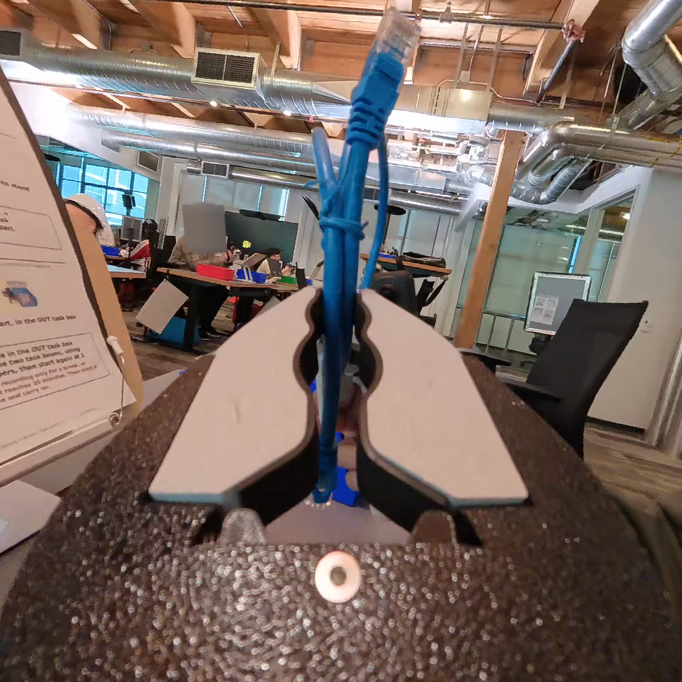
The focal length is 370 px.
Is the gap between the camera and pixel (128, 453) smaller than 0.03 m? Yes or no?
Answer: No.
Is the gap between the camera and pixel (2, 368) smaller than 0.19 m? Yes or no?
Answer: No.
Is the gap between the camera and pixel (642, 378) smaller than 5.7 m? Yes or no?
Answer: Yes.
Is the gap between the camera and pixel (22, 134) smaller than 0.2 m? Yes or no?
Answer: No.
Is the gap between the camera and pixel (463, 469) smaller than 0.1 m? Yes or no?
Answer: Yes.
Is the gap between the camera and pixel (306, 56) smaller than 2.2 m? Yes or no?
Answer: No.
depth of pixel (384, 438)
Answer: ~0.074 m.
